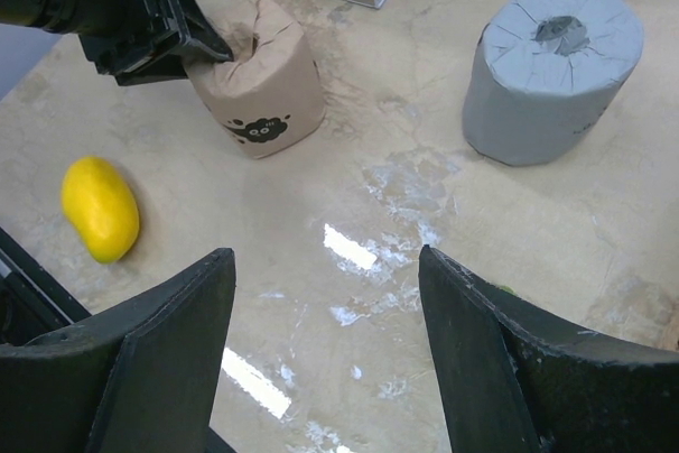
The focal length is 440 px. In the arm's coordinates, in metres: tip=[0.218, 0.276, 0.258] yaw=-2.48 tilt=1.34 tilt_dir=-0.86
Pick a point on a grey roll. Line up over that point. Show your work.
Grey roll: at (558, 52)
Spot straight below the gripper: (391, 352)
Offset right in the image ~ 0.142 m
Offset up in the image ~ 0.185 m
Image right, in the arm's axes = (cos(yaw), sin(yaw)) = (cos(-2.48), sin(-2.48)) = (-0.789, -0.614)
Image up, in the arm's axes = (-sin(yaw), cos(yaw)) = (0.614, -0.789)
Move = offset right * image right + offset up * image up = 0.142 * (-0.789, -0.614) + 0.185 * (0.614, -0.789) = (0.002, -0.233) m
Target = tip + move = (0.218, 0.276) + (0.002, -0.233) = (0.220, 0.043) m
Distance to move = sqrt(0.002**2 + (-0.233)**2) = 0.233 m
Lined up to begin with (within 0.02 m)? 0.233 >= 0.02, so no
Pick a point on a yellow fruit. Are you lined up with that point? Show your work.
Yellow fruit: at (100, 207)
Spot straight below the gripper: (391, 352)
Offset right in the image ~ -0.263 m
Offset up in the image ~ 0.130 m
Image right, in the arm's axes = (cos(yaw), sin(yaw)) = (cos(-2.48), sin(-2.48)) = (-0.789, -0.614)
Image up, in the arm's axes = (-sin(yaw), cos(yaw)) = (0.614, -0.789)
Move = offset right * image right + offset up * image up = -0.263 * (-0.789, -0.614) + 0.130 * (0.614, -0.789) = (0.287, 0.059) m
Target = tip + move = (0.218, 0.276) + (0.287, 0.059) = (0.505, 0.335) m
Distance to move = sqrt(0.287**2 + 0.059**2) = 0.293 m
Lined up (within 0.02 m)? 0.293 >= 0.02, so no
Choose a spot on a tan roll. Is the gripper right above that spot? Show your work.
Tan roll: at (264, 95)
Spot straight below the gripper: (391, 352)
Offset right in the image ~ -0.086 m
Offset up in the image ~ 0.196 m
Image right, in the arm's axes = (cos(yaw), sin(yaw)) = (cos(-2.48), sin(-2.48)) = (-0.789, -0.614)
Image up, in the arm's axes = (-sin(yaw), cos(yaw)) = (0.614, -0.789)
Move = offset right * image right + offset up * image up = -0.086 * (-0.789, -0.614) + 0.196 * (0.614, -0.789) = (0.188, -0.102) m
Target = tip + move = (0.218, 0.276) + (0.188, -0.102) = (0.406, 0.174) m
Distance to move = sqrt(0.188**2 + (-0.102)**2) = 0.214 m
Lined up (within 0.02 m)? 0.214 >= 0.02, so no
